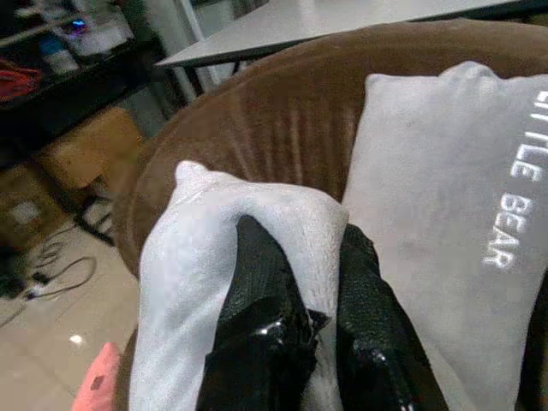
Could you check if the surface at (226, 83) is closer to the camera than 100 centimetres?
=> Yes
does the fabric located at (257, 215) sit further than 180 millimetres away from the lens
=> No
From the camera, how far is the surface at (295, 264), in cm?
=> ~6.5 centimetres
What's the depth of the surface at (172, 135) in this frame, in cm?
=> ~67.9 centimetres
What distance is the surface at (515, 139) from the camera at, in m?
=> ~0.314 metres
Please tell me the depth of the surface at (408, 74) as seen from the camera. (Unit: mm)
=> ~514 millimetres
